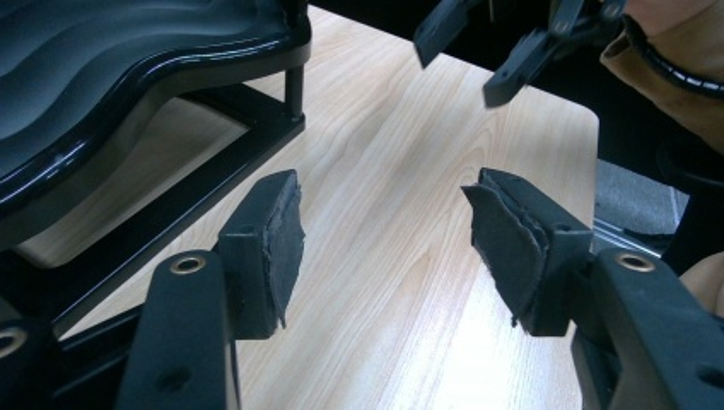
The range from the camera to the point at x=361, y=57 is 0.471 m.
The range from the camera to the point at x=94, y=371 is 0.062 m.
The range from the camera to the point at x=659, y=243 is 1.183 m.
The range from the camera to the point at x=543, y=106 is 0.466 m.
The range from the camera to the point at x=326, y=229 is 0.282 m.
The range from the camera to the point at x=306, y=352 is 0.220 m.
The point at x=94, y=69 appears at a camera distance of 0.189 m.
